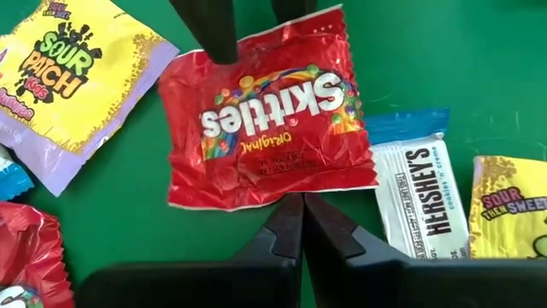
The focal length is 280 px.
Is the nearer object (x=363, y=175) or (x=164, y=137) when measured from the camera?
(x=363, y=175)

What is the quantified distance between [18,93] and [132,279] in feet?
0.49

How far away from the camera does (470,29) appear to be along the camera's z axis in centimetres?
11.9

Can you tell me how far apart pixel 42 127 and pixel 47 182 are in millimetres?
26

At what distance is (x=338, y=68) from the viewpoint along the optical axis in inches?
3.90

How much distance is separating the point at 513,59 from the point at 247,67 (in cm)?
10.9

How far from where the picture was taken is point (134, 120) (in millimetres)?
129

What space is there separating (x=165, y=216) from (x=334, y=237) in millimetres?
80

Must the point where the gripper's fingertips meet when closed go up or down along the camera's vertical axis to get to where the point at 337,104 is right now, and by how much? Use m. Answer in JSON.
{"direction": "up", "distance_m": 0.036}

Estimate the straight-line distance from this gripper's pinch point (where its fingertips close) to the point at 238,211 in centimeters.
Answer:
2.9

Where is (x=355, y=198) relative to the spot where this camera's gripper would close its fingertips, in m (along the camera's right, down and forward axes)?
(0.020, -0.002, 0.001)

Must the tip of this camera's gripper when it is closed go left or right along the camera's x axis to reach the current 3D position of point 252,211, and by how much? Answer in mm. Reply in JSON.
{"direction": "left", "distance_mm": 21}

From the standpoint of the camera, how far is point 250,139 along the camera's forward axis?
0.335 feet

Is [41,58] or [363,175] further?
[41,58]

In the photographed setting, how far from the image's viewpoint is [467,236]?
96mm

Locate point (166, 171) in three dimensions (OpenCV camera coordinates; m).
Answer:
(-0.050, 0.007, 0.122)

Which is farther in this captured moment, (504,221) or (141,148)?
(141,148)

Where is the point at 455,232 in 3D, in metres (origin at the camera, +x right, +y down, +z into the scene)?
(0.062, 0.027, 0.097)

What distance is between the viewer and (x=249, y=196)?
107mm

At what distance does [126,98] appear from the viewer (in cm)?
12.9

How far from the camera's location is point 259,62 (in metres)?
0.10

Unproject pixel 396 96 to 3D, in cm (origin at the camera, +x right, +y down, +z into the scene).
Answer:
(4.9, -2.5, 11.7)

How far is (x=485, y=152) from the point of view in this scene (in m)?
0.11

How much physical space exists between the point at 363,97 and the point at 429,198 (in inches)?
1.87

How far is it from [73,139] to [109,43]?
4.9cm
